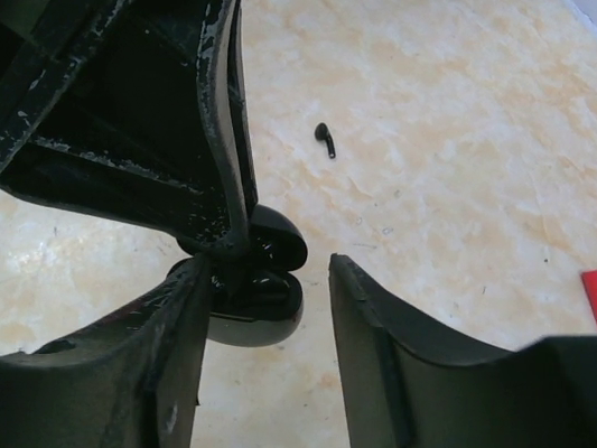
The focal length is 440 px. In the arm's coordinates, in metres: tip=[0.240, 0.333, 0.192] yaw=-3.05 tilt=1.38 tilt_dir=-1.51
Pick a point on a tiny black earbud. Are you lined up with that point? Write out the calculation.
Tiny black earbud: pixel (323, 134)
Where the gripper would land if lowered straight down: (272, 266)
Error right in the picture: about 0.070 m
Error up in the picture: about 0.188 m
Picture right, in the arm's axes = (cos(yaw), sin(yaw)) = (cos(-3.05), sin(-3.05)) = (-0.996, -0.091)
Picture up, in the arm's axes = (-sin(yaw), cos(yaw)) = (0.091, -0.996)
Move = error right * picture right + error up * picture up = 0.070 * (-0.996, -0.091) + 0.188 * (0.091, -0.996) = (-0.053, -0.194) m
New position = tip + move = (0.240, 0.333) + (-0.053, -0.194) = (0.187, 0.139) m
Length of the move = sqrt((-0.053)^2 + (-0.194)^2) = 0.201 m
Lined up (within 0.02 m)? 0.201 >= 0.02, so no
